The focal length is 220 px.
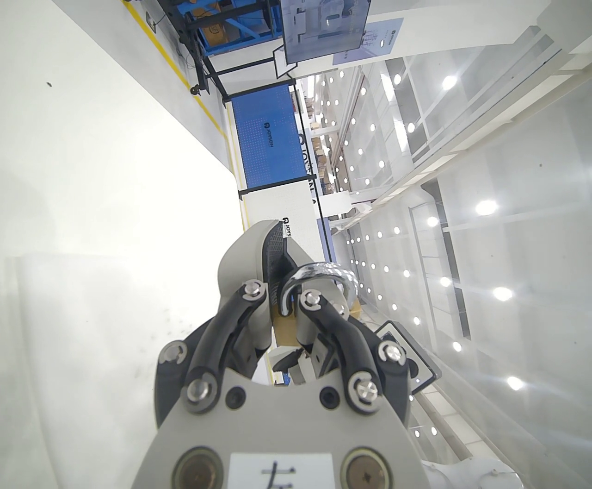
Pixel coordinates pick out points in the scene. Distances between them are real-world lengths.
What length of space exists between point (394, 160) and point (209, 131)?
432.3 cm

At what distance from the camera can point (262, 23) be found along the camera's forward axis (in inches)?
84.69

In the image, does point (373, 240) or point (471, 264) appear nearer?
point (471, 264)

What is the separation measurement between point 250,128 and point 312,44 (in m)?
1.420

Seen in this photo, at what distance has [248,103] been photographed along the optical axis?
10.694 feet

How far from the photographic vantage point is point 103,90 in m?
0.228

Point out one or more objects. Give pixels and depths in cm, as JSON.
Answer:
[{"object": "shackle", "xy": [323, 272], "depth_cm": 12.0}]

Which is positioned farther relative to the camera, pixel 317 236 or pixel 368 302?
pixel 368 302

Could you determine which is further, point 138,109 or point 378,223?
point 378,223

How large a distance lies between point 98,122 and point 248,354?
0.283 m

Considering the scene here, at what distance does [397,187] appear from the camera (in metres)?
4.967

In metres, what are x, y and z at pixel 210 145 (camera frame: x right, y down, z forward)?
(-0.868, -1.120, 2.467)

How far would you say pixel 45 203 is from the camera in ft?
0.523

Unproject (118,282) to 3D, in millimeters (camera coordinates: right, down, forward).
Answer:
(-173, 39, 219)

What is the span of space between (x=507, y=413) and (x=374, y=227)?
4.975 meters

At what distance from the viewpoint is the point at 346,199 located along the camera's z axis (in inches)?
217.42

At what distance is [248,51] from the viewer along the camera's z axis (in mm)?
2577

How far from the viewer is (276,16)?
2.014 metres
